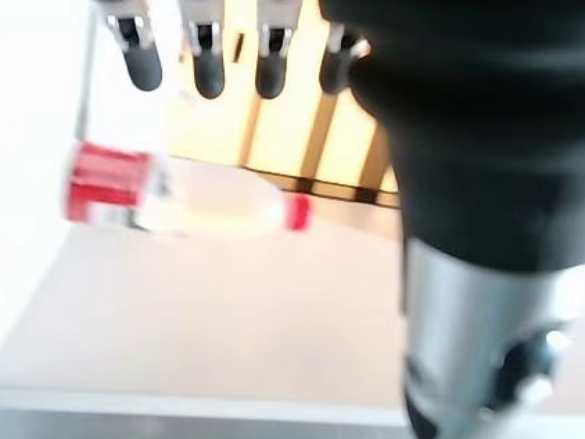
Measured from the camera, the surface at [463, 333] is 8.0 cm away.
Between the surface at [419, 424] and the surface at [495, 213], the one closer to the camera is the surface at [495, 213].
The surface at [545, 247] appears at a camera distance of 6.8 cm.
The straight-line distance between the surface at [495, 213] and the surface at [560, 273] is 1.6 cm.
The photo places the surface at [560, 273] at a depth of 7.2 cm.
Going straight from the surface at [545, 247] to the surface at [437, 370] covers 3.3 cm.
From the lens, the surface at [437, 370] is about 8.7 cm away.
